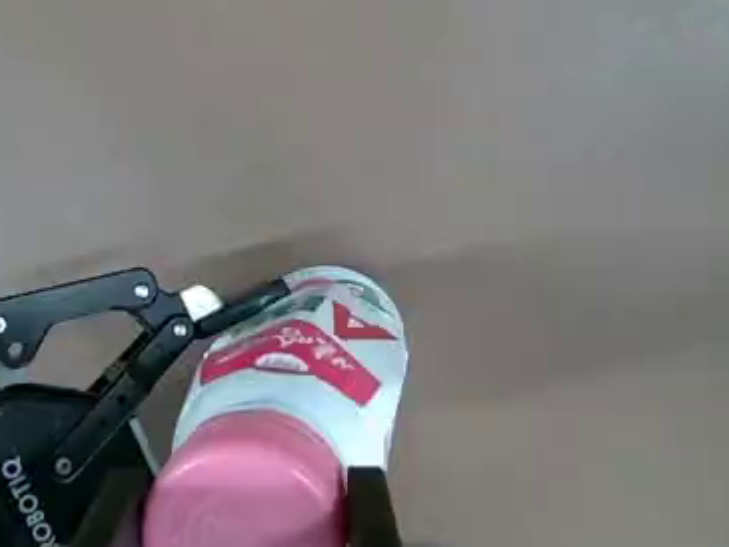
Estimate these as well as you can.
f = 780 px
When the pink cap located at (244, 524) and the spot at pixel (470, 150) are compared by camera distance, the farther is the spot at pixel (470, 150).
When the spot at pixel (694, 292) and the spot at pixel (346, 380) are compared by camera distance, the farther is the spot at pixel (694, 292).
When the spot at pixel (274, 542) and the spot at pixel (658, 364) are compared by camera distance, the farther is the spot at pixel (658, 364).
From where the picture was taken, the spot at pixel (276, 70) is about 326 millimetres away.
